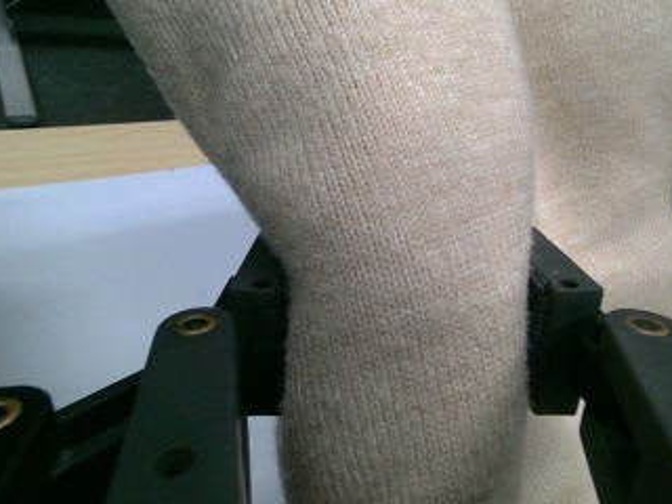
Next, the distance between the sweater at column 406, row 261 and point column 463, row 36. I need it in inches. 1.5 inches
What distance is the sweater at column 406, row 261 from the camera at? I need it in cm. 7.2 centimeters
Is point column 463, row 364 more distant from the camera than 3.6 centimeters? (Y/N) Y
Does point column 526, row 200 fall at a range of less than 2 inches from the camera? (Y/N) N
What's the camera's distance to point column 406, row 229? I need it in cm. 7.1 centimeters
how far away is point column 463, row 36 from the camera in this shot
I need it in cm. 7.4 centimeters
